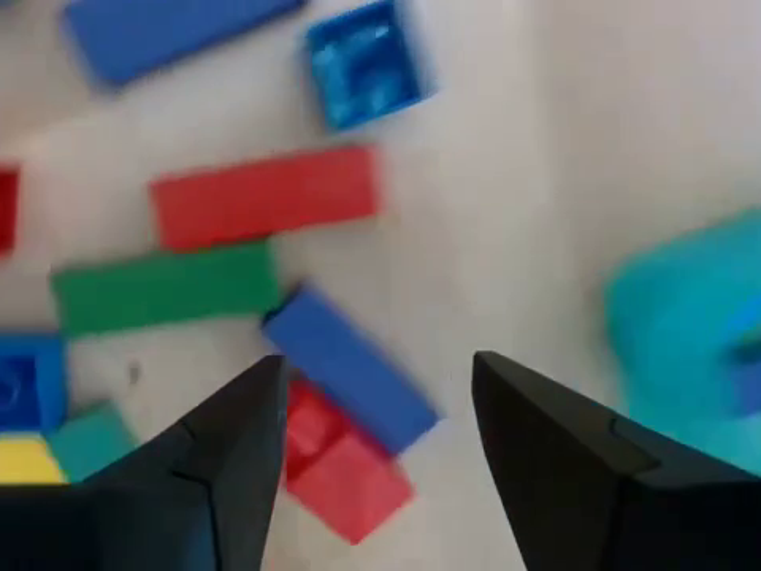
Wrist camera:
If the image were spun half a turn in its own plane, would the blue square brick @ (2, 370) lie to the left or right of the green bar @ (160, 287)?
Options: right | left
right
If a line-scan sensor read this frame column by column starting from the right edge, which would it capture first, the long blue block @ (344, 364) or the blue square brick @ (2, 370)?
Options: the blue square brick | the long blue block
the long blue block
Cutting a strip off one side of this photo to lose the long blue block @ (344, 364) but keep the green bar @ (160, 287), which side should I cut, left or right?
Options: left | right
right
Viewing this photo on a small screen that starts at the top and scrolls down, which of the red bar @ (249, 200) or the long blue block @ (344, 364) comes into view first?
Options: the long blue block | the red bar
the red bar
